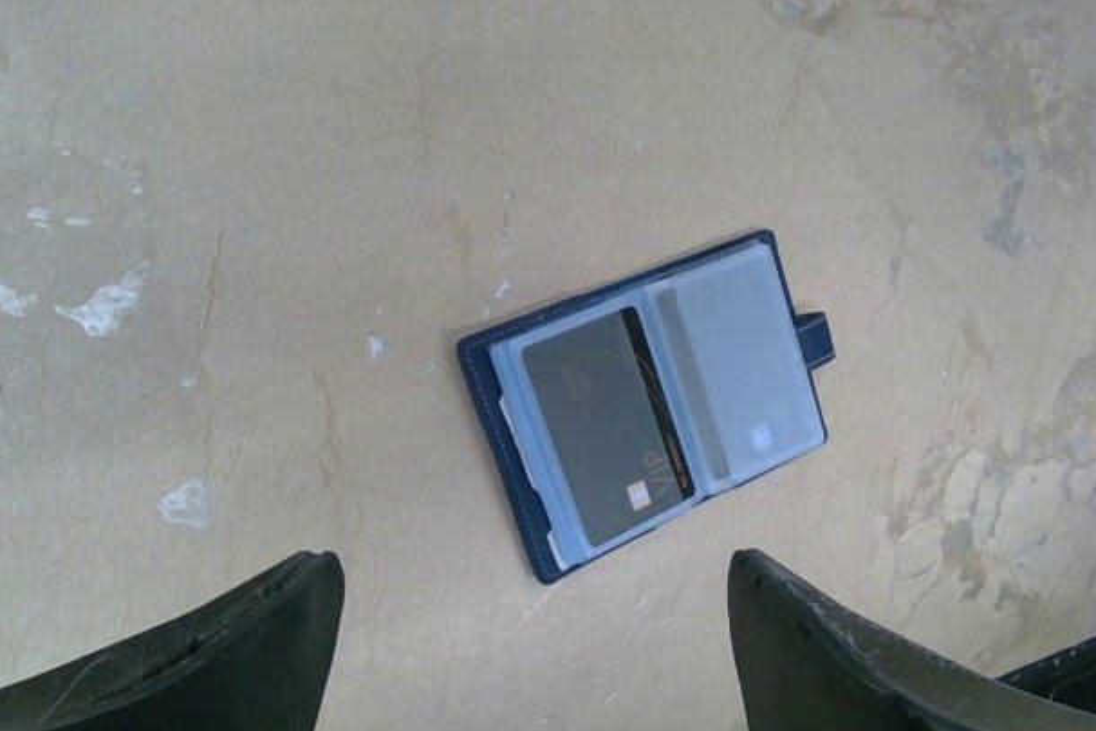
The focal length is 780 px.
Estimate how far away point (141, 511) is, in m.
0.26
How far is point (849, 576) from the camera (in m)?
0.39
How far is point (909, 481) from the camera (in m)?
0.40
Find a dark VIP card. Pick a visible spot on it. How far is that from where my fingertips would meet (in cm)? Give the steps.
Where the fingertips would meet: pixel (532, 568), depth ~ 14.8 cm
Dark VIP card: pixel (591, 367), depth ~ 30.9 cm
Ahead = object depth - fingertip depth = 30.9 - 14.8 = 16.1 cm
Right of the fingertips ~ 1.5 cm
Down from the fingertips ~ -5.3 cm
Straight-line distance = sqrt(ahead**2 + right**2 + down**2) = sqrt(16.1**2 + 1.5**2 + (-5.3)**2) = 17.0 cm
